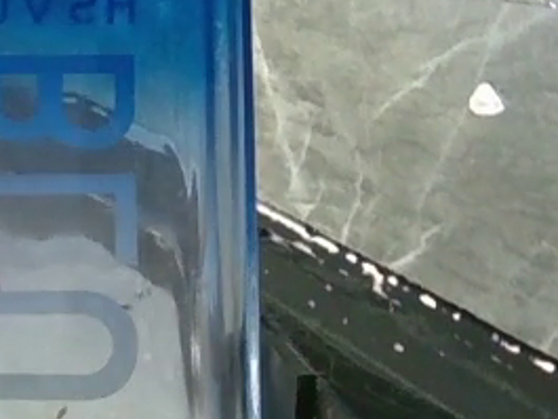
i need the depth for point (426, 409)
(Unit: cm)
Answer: About 9.7 cm from the camera.
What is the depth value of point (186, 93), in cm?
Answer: I'd estimate 11.9 cm.
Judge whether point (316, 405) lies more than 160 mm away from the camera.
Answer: No
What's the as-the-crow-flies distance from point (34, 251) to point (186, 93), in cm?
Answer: 2.9 cm
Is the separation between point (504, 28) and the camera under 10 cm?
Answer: No
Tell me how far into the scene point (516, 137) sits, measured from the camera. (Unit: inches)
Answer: Its depth is about 9.7 in.
